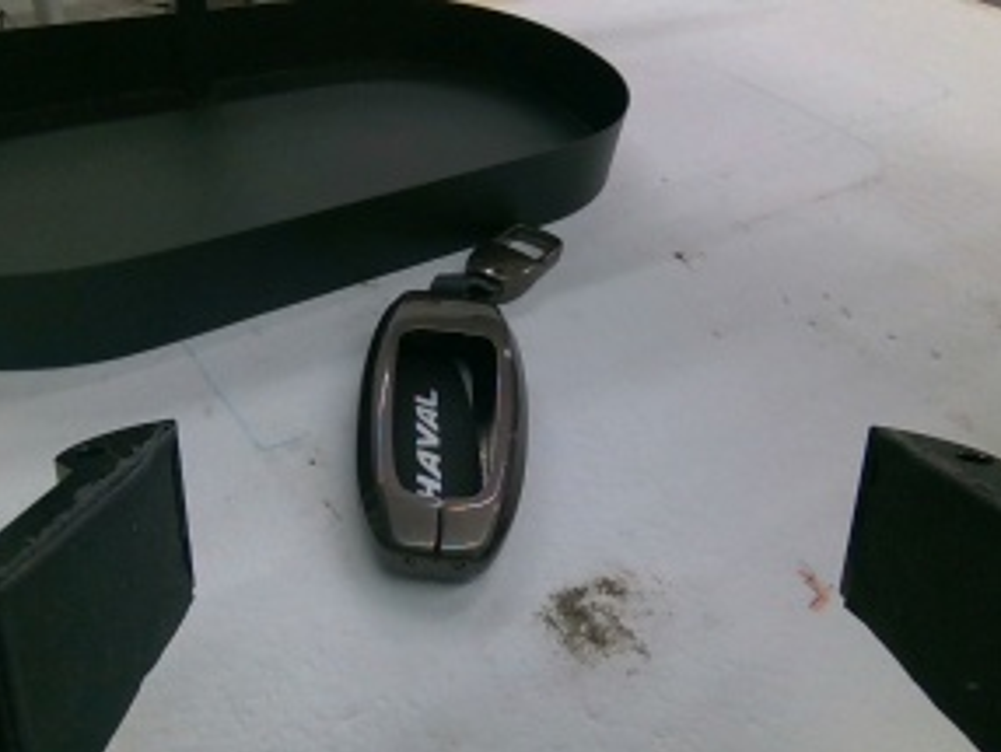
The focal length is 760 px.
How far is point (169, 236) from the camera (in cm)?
24.9
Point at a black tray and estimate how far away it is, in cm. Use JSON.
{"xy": [40, 197], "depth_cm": 25.7}
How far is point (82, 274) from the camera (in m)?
0.187
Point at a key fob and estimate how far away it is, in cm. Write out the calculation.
Pixel: (442, 403)
Endpoints: (362, 429), (526, 442)
Span in pixels = sqrt((526 - 362)^2 + (442 - 429)^2) = 165 px
Physical span ≈ 3.9 cm
Depth = focal length * physical span / span in pixels = 760 * 3.9 / 165 = 18.0 cm
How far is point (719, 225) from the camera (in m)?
0.294
